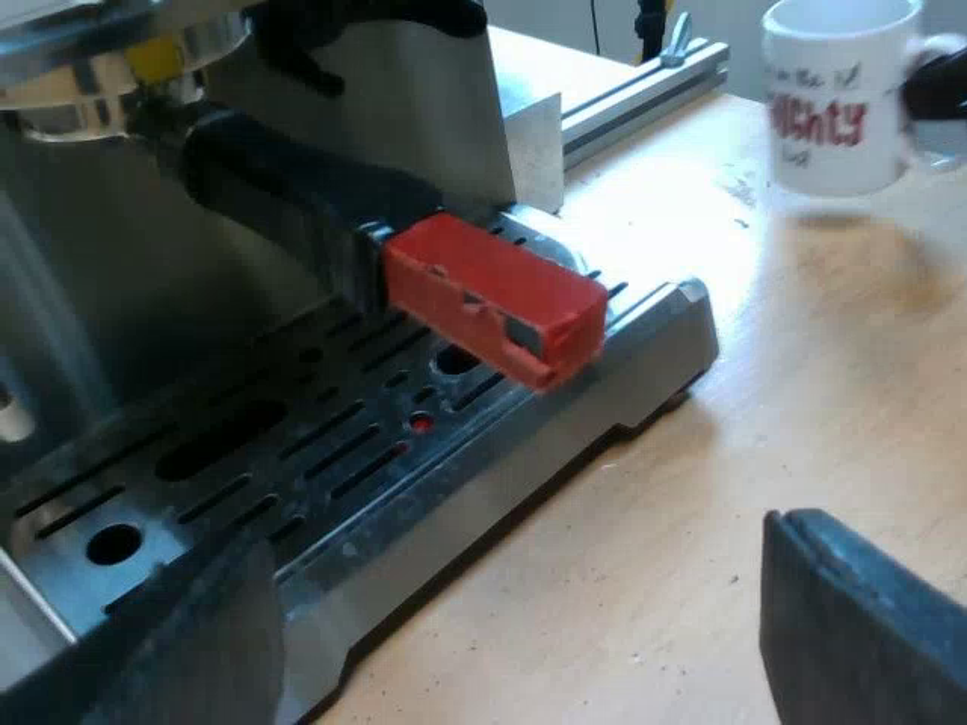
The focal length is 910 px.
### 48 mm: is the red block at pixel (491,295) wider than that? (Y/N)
N

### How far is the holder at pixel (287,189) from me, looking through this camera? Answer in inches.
8.1 in

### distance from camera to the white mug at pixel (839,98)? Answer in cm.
49.6 cm

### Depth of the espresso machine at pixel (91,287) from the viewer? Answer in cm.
32.9 cm

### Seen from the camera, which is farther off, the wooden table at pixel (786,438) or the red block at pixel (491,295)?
the wooden table

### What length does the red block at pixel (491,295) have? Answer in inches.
2.0 in

